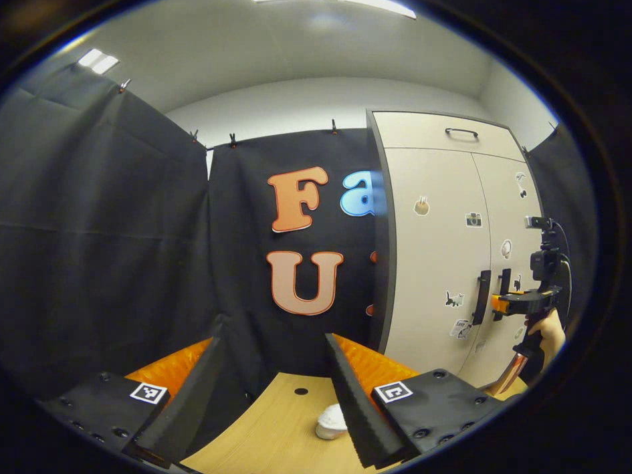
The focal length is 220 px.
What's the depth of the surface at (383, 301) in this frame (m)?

0.498

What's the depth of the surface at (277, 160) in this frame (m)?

1.071

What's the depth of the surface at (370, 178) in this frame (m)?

0.976

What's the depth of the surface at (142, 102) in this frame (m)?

0.465

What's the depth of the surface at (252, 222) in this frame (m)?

1.035

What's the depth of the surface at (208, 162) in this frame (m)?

1.080

